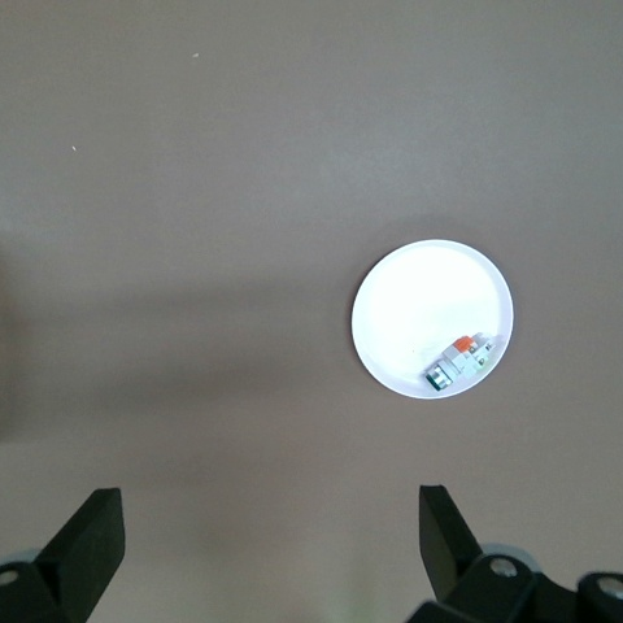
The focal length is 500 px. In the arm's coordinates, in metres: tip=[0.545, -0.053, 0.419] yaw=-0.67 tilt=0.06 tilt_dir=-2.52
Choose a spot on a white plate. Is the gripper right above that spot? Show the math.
White plate: at (406, 304)
Spot straight below the gripper: (296, 303)
Offset right in the image ≈ 0.127 m
Offset up in the image ≈ -0.001 m
Image right, in the arm's axes = (cos(yaw), sin(yaw)) = (cos(-0.67), sin(-0.67)) = (0.784, -0.621)
Image up, in the arm's axes = (-sin(yaw), cos(yaw)) = (0.621, 0.784)
Move = offset right * image right + offset up * image up = 0.127 * (0.784, -0.621) + (-0.001) * (0.621, 0.784) = (0.099, -0.080) m
Target = tip + move = (0.545, -0.053) + (0.099, -0.080) = (0.644, -0.133) m
Distance to move = sqrt(0.099^2 + (-0.080)^2) = 0.127 m
Lined up (within 0.02 m)? 0.127 >= 0.02, so no
